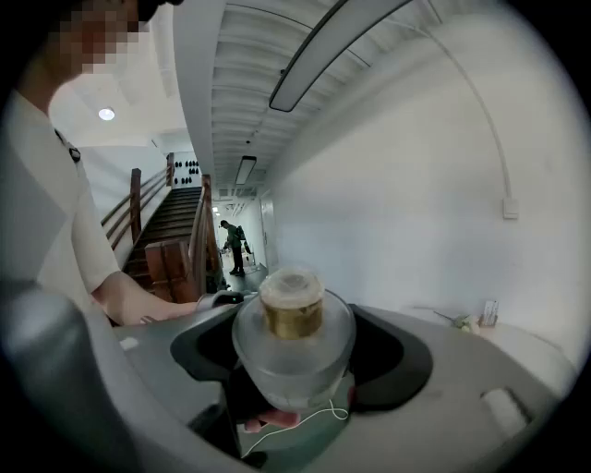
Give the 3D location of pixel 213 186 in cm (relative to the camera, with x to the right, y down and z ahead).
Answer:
(-224.7, -134.3, 334.2)

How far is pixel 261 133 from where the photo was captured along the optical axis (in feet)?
5.41

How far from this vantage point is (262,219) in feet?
12.31

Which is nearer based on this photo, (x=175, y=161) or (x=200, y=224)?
(x=200, y=224)

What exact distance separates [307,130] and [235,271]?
387.2 cm

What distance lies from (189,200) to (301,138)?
324.1 cm

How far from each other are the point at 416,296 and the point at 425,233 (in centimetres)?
42.1

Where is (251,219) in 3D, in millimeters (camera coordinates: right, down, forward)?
(-1601, -579, 4795)

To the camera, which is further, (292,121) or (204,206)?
(204,206)

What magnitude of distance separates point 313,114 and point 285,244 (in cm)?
204.8

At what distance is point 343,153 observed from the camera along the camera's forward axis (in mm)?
1133

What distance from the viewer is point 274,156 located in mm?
2442

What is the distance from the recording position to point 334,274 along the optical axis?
57.67 inches

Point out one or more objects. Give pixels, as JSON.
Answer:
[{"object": "upright bottle", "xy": [295, 341]}]

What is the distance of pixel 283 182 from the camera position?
234.4cm

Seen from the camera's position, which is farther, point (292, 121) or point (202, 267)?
point (292, 121)

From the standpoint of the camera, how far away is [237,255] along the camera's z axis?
367.0cm

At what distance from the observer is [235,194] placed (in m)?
4.03
